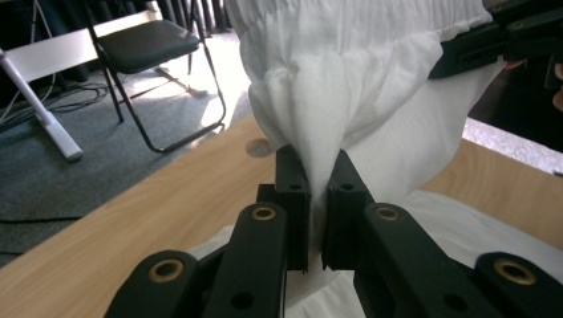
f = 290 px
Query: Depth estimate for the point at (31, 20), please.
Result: 146.9 centimeters
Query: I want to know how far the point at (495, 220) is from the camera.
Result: 36.4 centimeters
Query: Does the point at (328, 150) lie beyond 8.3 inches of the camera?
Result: nope
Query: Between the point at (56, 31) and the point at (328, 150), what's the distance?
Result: 212.3 centimeters
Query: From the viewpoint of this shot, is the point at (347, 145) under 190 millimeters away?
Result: yep
